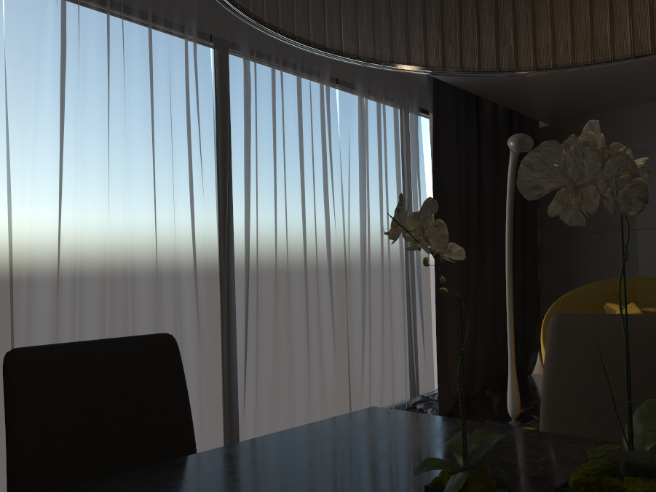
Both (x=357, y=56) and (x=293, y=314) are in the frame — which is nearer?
(x=357, y=56)

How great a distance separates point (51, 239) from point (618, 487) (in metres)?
2.85

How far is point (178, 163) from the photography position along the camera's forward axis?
3564 mm

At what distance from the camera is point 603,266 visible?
566 centimetres

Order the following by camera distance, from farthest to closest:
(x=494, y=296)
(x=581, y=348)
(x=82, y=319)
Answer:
1. (x=494, y=296)
2. (x=82, y=319)
3. (x=581, y=348)

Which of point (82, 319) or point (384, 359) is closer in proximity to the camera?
point (82, 319)

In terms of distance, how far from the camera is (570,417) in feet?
5.10

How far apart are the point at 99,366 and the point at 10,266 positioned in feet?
5.56

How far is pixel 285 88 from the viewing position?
424 cm

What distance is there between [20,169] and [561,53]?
2.59 m

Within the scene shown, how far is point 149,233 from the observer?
11.0 ft

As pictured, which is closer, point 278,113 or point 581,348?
point 581,348

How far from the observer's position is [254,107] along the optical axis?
156 inches

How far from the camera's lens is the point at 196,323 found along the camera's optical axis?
3.53 meters

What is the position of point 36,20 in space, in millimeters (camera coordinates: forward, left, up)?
(3061, 1292, 1010)

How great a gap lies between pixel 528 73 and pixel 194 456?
912 millimetres

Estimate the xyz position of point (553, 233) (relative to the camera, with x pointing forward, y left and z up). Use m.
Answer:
(6.13, -2.23, 0.13)

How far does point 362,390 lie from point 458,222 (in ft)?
4.89

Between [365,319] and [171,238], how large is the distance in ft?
5.66

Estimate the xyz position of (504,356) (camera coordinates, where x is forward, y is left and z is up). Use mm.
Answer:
(5695, -1609, -1015)

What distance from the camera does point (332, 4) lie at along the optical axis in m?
0.79

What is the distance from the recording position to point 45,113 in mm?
3048

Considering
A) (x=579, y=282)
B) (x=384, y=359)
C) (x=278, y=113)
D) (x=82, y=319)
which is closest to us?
(x=82, y=319)
